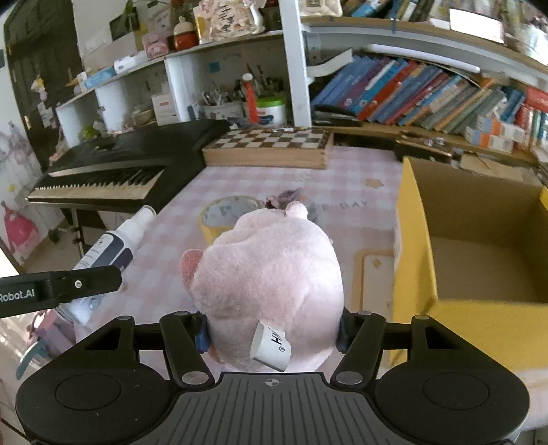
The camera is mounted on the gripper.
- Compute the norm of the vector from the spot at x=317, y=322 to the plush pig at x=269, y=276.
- 2.4 cm
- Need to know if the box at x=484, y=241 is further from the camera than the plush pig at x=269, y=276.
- yes
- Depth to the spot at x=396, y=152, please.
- 52.8 cm
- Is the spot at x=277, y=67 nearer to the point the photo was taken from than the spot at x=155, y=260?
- no
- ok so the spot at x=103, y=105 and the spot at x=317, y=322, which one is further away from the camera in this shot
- the spot at x=103, y=105
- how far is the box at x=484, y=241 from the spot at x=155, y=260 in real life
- 50.6 cm
